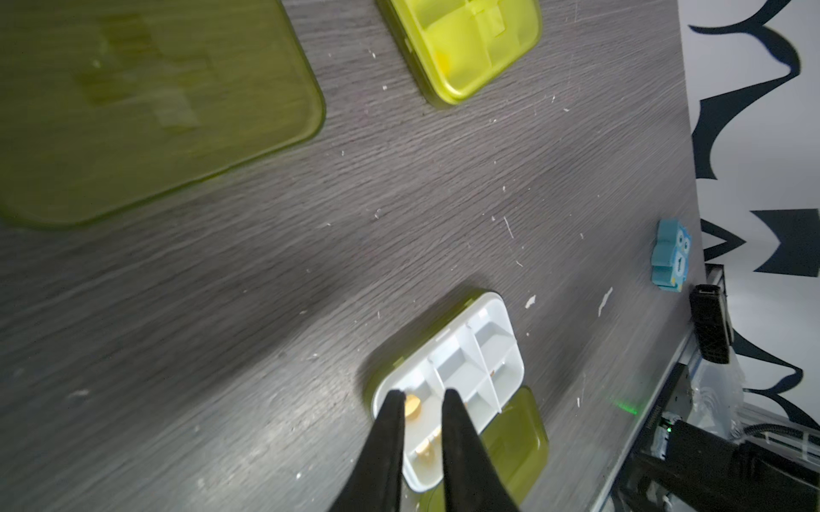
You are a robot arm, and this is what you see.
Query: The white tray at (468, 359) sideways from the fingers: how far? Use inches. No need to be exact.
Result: 1 in to the right
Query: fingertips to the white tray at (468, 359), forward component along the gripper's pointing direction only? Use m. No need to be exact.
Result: 0.05 m
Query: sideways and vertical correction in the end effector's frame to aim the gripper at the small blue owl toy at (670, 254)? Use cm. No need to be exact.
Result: 28 cm to the right and 6 cm down
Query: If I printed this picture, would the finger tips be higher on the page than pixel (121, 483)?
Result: yes
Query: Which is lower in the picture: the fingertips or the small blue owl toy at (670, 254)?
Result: the fingertips
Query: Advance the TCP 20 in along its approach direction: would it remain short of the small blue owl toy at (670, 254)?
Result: no
